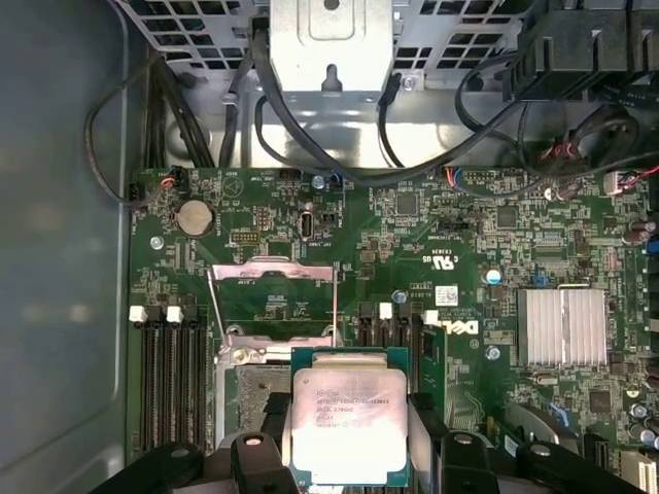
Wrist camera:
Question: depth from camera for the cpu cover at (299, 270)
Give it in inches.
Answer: 9.3 inches

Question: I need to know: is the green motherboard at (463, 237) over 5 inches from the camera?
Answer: yes

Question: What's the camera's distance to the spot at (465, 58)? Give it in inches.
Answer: 9.3 inches

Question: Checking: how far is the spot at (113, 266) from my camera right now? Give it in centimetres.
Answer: 22.6 centimetres

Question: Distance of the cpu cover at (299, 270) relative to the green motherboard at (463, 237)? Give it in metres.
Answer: 0.097 metres

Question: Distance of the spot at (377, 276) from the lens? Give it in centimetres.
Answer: 23.6 centimetres

